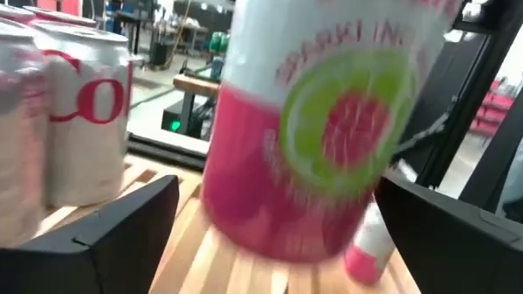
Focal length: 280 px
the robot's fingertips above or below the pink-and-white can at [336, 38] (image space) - below
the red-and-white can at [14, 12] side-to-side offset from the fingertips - left: 16.5 cm
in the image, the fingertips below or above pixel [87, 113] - below
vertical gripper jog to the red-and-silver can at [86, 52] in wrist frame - up: 4.7 cm
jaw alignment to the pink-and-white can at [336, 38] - right: 0.9 cm, up: 5.5 cm
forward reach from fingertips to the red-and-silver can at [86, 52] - 7.7 cm
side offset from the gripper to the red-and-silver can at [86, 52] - left: 11.0 cm
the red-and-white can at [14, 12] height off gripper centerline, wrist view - up: 7.0 cm
